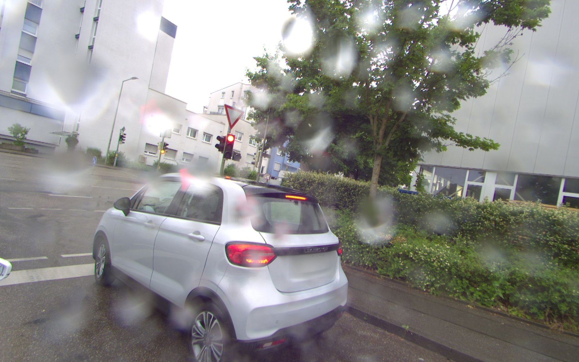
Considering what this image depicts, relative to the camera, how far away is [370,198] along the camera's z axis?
817cm

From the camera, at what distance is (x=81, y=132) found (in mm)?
29063

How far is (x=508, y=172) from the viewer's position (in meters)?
14.1

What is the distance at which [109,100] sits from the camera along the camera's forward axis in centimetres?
3062

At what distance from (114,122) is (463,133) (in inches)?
1222

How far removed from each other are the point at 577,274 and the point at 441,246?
2063 millimetres

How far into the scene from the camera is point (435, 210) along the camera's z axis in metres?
7.45

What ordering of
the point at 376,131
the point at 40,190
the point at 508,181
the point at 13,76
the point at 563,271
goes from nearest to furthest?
1. the point at 563,271
2. the point at 376,131
3. the point at 40,190
4. the point at 508,181
5. the point at 13,76

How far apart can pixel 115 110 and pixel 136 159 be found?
5619mm

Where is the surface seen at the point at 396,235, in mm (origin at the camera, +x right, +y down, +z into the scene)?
(2466, 1035, 6933)

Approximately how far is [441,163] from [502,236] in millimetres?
10731

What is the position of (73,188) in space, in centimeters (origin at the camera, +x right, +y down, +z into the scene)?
(-1005, -1, 1376)

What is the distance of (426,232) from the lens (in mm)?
7026

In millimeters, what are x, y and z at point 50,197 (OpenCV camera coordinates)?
(-8765, 287, 10864)

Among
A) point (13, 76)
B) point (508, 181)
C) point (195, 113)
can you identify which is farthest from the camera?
point (195, 113)

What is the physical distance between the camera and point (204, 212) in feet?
10.2

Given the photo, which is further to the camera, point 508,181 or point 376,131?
point 508,181

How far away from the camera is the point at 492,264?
5.17 meters

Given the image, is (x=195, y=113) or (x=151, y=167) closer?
(x=151, y=167)

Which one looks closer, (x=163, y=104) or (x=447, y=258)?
(x=447, y=258)

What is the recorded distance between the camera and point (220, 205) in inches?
102

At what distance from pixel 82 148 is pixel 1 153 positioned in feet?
20.7

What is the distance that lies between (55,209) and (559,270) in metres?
12.1
